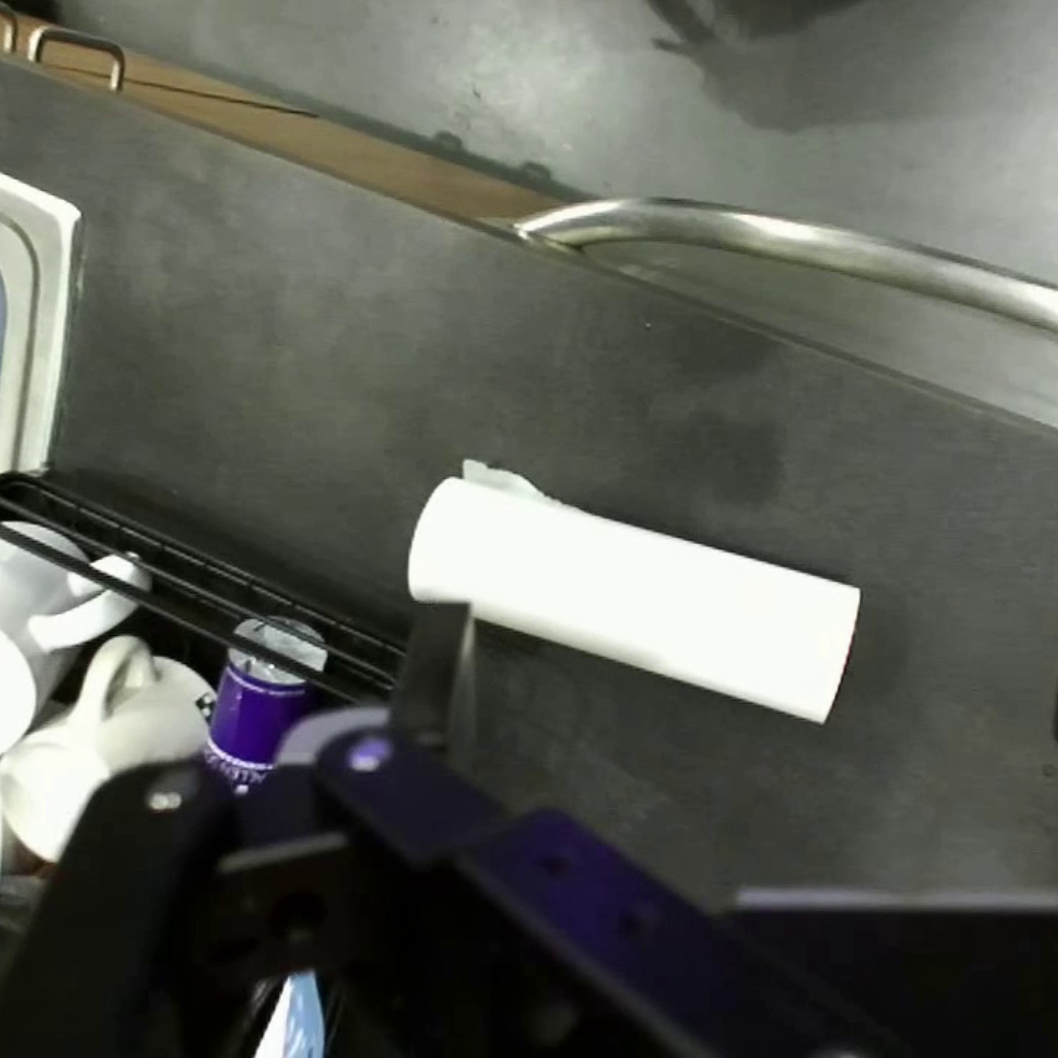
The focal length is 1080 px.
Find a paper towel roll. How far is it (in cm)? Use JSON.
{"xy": [601, 585], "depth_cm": 51.0}
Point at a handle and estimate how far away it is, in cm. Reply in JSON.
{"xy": [888, 262], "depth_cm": 56.5}
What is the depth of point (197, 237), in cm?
58.0
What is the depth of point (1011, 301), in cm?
55.4
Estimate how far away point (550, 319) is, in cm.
53.8
